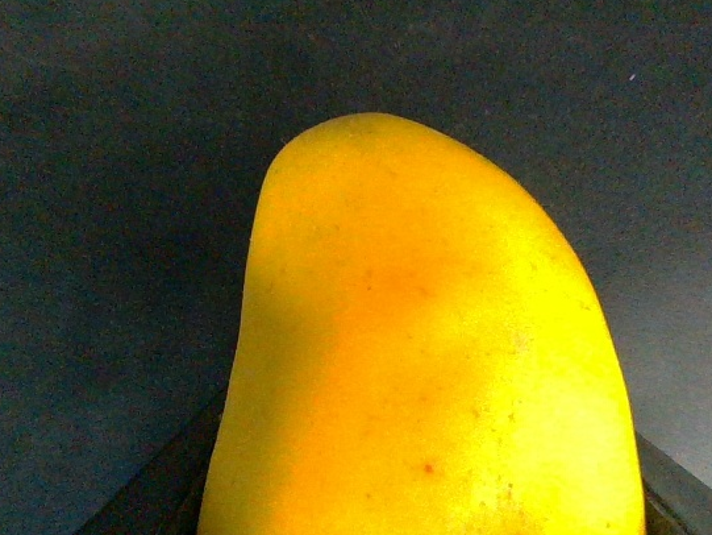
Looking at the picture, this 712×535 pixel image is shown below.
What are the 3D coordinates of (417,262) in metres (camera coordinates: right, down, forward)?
(0.008, -0.001, 0.067)

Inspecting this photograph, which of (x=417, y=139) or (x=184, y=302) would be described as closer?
(x=417, y=139)

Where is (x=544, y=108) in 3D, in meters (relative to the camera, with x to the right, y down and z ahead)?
(0.049, -0.041, 0.137)

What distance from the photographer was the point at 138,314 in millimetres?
140

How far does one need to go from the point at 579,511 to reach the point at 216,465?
1.81 inches

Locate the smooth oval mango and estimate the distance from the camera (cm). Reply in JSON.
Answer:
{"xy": [432, 390], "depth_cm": 6.2}

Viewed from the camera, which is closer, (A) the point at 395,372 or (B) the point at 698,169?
(A) the point at 395,372

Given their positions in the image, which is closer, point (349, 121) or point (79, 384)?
point (349, 121)

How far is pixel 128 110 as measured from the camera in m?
0.149

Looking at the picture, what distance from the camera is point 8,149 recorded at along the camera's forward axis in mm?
151

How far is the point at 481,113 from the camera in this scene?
139mm

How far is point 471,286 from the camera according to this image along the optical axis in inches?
2.61

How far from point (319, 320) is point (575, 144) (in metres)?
0.099

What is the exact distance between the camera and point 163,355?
137 millimetres

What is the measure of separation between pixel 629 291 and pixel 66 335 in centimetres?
14.8

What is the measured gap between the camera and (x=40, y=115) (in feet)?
0.497

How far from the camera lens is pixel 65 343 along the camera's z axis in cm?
14.0

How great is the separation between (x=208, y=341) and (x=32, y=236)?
61 mm
